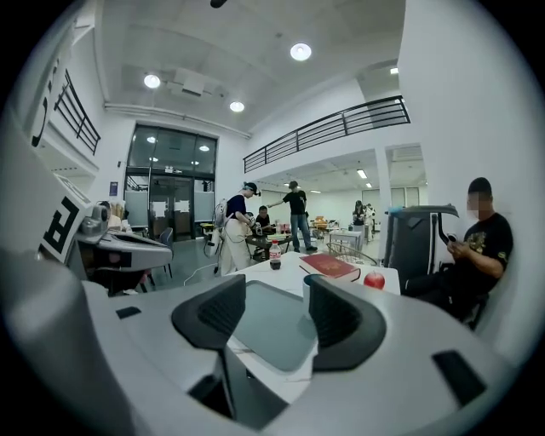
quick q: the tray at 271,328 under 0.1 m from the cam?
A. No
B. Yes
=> A
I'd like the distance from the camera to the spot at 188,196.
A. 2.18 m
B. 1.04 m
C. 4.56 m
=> C
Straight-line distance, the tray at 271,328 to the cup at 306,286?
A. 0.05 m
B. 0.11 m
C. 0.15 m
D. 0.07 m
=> C
